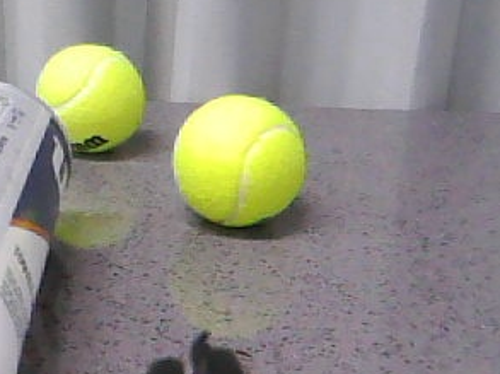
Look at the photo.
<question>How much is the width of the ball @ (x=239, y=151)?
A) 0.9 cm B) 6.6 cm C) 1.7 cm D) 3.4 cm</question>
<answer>B</answer>
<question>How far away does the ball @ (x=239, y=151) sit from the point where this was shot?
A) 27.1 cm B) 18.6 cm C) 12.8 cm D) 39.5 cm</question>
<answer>D</answer>
